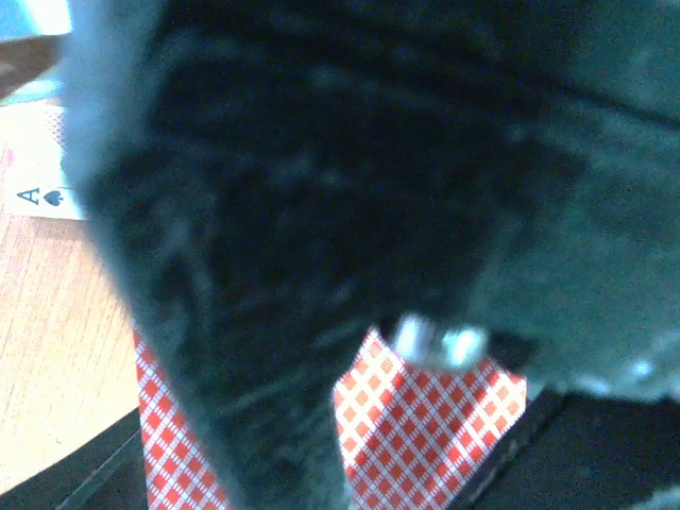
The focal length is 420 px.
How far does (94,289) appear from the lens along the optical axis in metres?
0.263

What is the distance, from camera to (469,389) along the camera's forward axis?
6.9 centimetres

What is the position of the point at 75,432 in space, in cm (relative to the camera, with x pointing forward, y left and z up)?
(26.8, 16.9, -11.4)

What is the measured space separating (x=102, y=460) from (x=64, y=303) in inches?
9.67

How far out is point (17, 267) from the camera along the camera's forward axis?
26.3cm

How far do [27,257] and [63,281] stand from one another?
0.027 m

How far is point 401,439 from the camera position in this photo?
6.9 centimetres

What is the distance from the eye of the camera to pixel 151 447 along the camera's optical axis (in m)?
0.068

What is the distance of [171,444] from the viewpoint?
0.068m

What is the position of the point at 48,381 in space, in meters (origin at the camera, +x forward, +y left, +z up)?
(0.266, 0.186, -0.081)

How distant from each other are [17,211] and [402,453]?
0.873ft

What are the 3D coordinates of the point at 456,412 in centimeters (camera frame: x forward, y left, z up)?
(6.9, -2.0, -2.6)

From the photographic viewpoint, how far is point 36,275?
0.263 meters

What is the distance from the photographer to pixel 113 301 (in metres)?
0.264

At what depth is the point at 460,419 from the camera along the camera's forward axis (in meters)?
0.069
